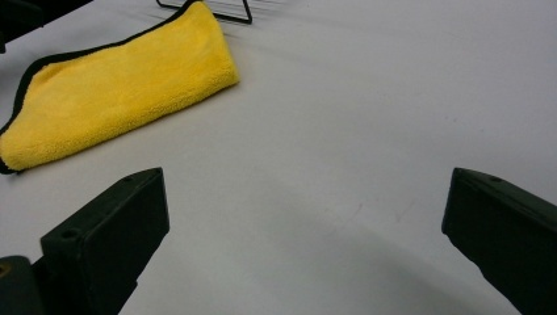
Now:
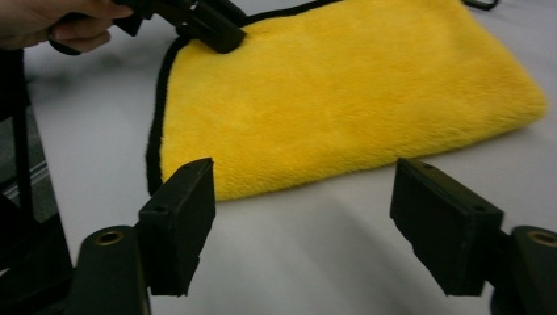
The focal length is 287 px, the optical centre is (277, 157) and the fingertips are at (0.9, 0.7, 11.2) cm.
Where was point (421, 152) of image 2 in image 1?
[169, 108]
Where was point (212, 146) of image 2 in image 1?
[38, 128]
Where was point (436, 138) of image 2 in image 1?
[174, 98]
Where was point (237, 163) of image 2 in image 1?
[53, 134]
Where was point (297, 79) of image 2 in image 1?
[109, 82]
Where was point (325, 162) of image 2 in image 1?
[108, 123]
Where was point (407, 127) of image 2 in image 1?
[158, 95]
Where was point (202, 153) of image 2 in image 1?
[30, 133]
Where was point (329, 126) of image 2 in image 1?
[116, 104]
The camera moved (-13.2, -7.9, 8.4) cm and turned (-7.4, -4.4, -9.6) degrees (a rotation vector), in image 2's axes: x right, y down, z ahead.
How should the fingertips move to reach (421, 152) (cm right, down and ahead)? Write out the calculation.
Match in image 1: (169, 108)
Lens distortion: small
Corrected for the turn = (169, 108) rotated by (7.4, 4.4, 9.6) degrees = (203, 55)
Parallax in x = 203 - 421 = -218 px
Pixels from centre = 203 - 277 = -74 px
Depth = (focal length * move right - pixels from centre * move ahead) / parallax = (287 * (-13.2) - (-74) * 8.4) / (-218) = (-3788.4 - (-621.6)) / (-218) = -3166.8 / (-218) = 14.5 cm
Right of the camera = (x - centre x) * depth / focal length = (421 - 277) * 14.5 / 287 = 7.3 cm
Down from the camera = (y - centre y) * depth / focal length = (152 - 157) * 14.5 / 287 = -0.3 cm
Offset = (right, down, depth) - fingertips = (7.3, -0.3, 14.5) - (0.9, 0.7, 11.2) = (6.4, -1.0, 3.3) cm
Between the fingers? no
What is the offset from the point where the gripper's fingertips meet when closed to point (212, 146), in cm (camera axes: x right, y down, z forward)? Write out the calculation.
Match in image 1: (38, 128)
Lens distortion: small
Corrected for the turn = (38, 128) rotated by (7.4, 4.4, 9.6) degrees = (78, 56)
Parallax in x = 78 - 212 = -134 px
Pixels from centre = 78 - 277 = -199 px
Depth = (focal length * move right - pixels from centre * move ahead) / parallax = (287 * (-13.2) - (-199) * 8.4) / (-134) = (-3788.4 - (-1671.6)) / (-134) = -2116.8 / (-134) = 15.8 cm
Right of the camera = (x - centre x) * depth / focal length = (212 - 277) * 15.8 / 287 = -3.6 cm
Down from the camera = (y - centre y) * depth / focal length = (146 - 157) * 15.8 / 287 = -0.6 cm
Offset = (right, down, depth) - fingertips = (-3.6, -0.6, 15.8) - (0.9, 0.7, 11.2) = (-4.5, -1.3, 4.6) cm
Between the fingers? no
